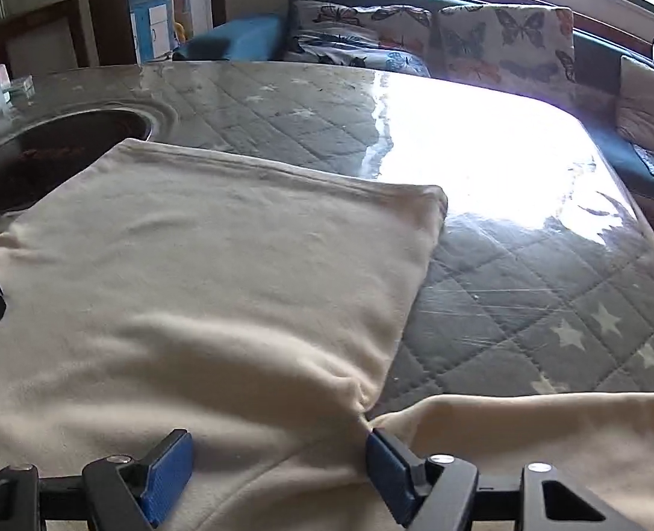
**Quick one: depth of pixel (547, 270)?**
I'd say 27.0 cm.

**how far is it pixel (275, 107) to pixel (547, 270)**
Estimated: 32.7 cm.

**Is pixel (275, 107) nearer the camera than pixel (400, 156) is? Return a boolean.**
False

